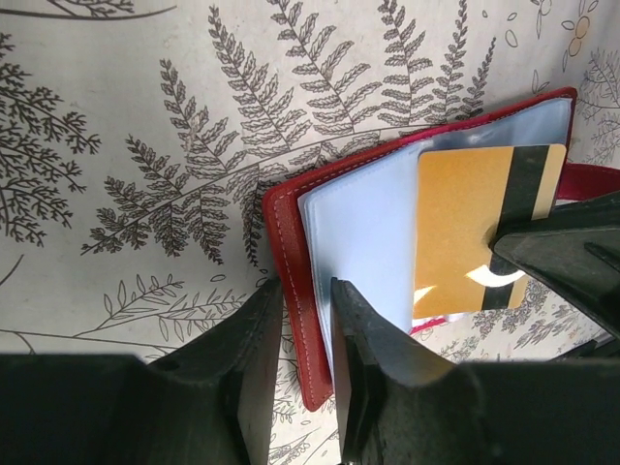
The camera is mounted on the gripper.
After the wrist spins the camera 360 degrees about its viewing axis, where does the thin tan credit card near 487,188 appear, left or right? right
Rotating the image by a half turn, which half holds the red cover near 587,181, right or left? left
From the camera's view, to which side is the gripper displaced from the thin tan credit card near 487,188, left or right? left
